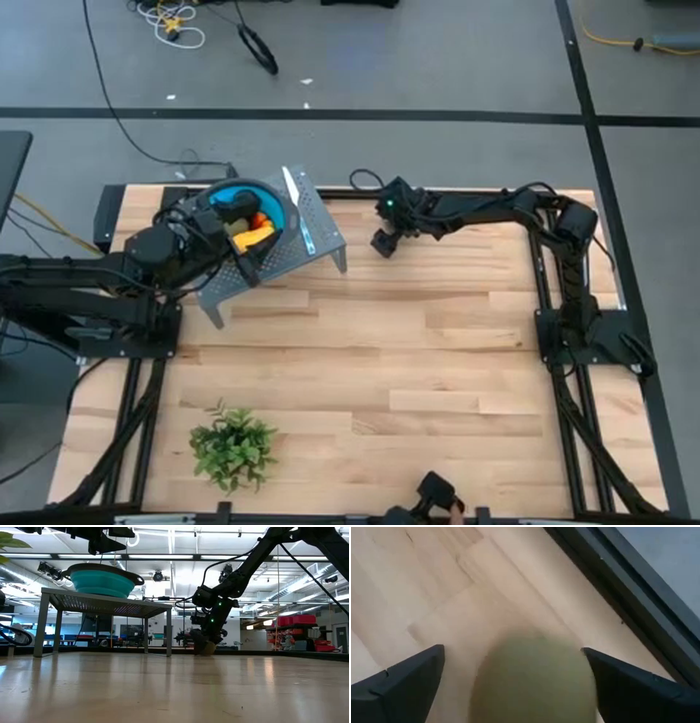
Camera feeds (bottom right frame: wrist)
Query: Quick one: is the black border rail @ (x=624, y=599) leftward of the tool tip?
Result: no
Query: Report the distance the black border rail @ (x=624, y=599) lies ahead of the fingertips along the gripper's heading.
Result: ~0.9in
